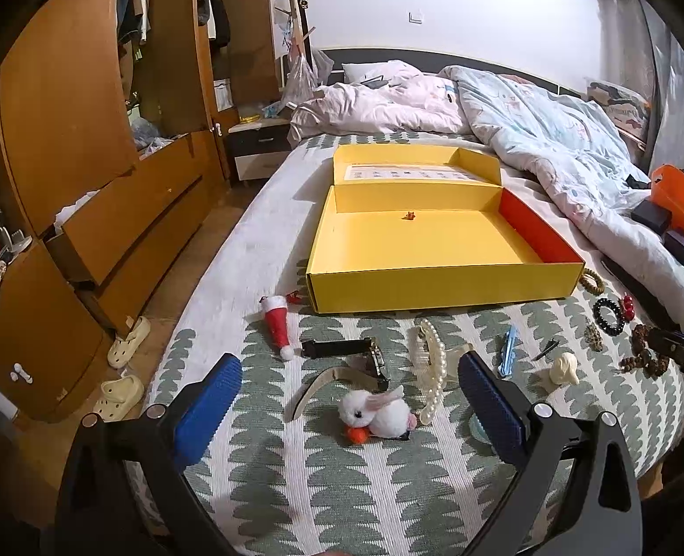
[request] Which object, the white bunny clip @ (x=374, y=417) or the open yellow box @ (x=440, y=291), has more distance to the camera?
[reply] The open yellow box
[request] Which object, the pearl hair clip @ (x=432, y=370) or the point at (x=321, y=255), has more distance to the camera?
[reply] The point at (x=321, y=255)
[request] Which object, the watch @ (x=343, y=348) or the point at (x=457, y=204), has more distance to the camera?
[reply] The point at (x=457, y=204)
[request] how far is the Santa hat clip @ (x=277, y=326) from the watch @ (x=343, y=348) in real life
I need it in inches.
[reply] 2.8 inches
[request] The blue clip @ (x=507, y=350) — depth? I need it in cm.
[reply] 23.4 centimeters
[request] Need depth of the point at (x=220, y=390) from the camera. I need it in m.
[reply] 0.086 meters
